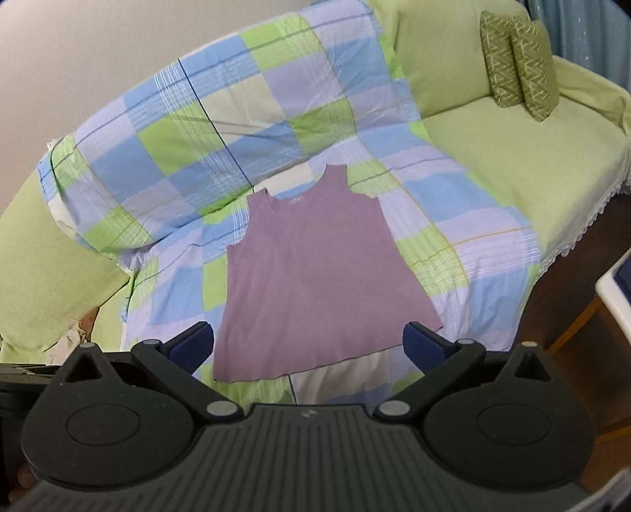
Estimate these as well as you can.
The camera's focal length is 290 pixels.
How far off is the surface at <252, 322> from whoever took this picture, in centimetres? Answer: The range from the camera to the surface at <252, 322> is 52.1 centimetres.
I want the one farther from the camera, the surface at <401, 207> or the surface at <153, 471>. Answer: Seen from the camera, of the surface at <401, 207> and the surface at <153, 471> the further one is the surface at <401, 207>.
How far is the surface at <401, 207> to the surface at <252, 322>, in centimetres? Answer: A string stretched from the surface at <401, 207> to the surface at <252, 322> would measure 37.9 centimetres.
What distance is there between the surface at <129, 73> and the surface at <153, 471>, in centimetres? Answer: A string stretched from the surface at <129, 73> to the surface at <153, 471> would measure 86.3 centimetres.
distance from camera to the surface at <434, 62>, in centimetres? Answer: In this image, the depth of the surface at <434, 62> is roughly 72.7 centimetres.
